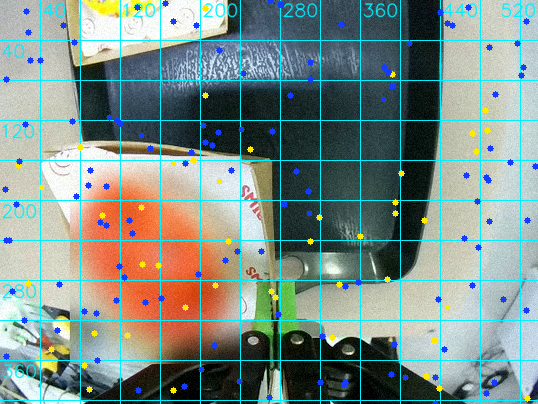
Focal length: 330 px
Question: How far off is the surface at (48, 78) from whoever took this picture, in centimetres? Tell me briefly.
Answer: That's 25.8cm.

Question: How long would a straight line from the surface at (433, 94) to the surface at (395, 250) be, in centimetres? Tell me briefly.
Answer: Looks like 14.6cm.

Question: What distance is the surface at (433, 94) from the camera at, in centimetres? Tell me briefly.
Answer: 21.1cm, roughly.

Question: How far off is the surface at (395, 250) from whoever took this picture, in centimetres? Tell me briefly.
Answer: About 28.9cm.

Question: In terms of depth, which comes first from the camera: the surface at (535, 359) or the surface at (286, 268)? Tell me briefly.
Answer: The surface at (286, 268) is in front.

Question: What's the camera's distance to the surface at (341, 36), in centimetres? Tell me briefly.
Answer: The camera is 22.1cm from the surface at (341, 36).

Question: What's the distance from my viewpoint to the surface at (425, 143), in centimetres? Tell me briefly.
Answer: Somewhere near 23.1cm.

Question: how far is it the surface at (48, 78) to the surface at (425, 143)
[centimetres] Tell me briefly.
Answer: roughly 34.8cm

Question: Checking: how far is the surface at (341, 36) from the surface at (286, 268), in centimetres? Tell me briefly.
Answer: My estimate is 21.0cm.

